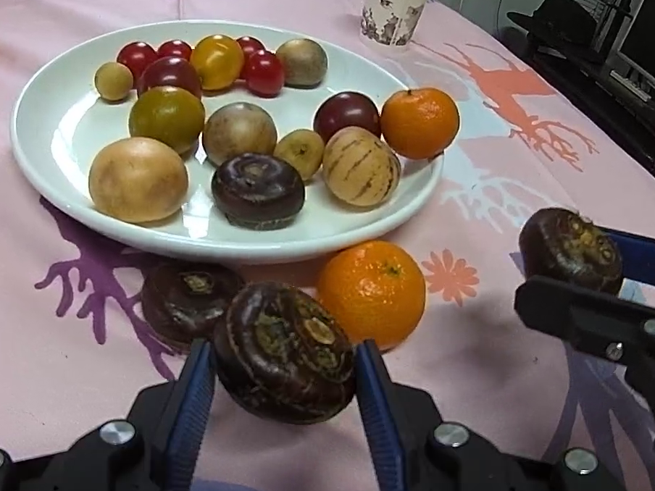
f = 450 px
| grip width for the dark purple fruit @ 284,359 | 3.9 cm |
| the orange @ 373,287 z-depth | 16.6 cm |
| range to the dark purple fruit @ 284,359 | 10.3 cm |
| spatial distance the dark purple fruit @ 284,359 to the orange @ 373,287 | 7.2 cm |
